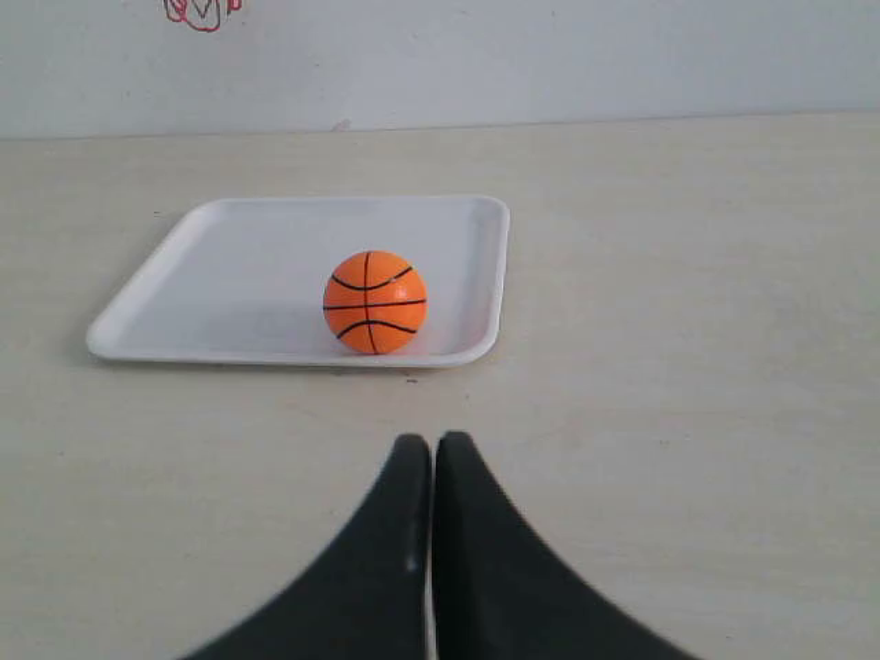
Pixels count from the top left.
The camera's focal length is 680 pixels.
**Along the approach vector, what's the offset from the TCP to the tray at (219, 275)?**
36.8 centimetres more.

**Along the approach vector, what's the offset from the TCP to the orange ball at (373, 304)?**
24.6 centimetres more.

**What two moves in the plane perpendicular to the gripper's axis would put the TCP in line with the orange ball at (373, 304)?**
Go 3.2 centimetres left and 5.9 centimetres down.

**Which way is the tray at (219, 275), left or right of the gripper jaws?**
It's left for the tray at (219, 275).

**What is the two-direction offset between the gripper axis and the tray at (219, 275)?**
The gripper should go 15.4 centimetres left and 8.2 centimetres down.

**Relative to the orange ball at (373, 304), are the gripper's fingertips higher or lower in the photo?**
In the photo, the gripper's fingertips appear lower than the orange ball at (373, 304).

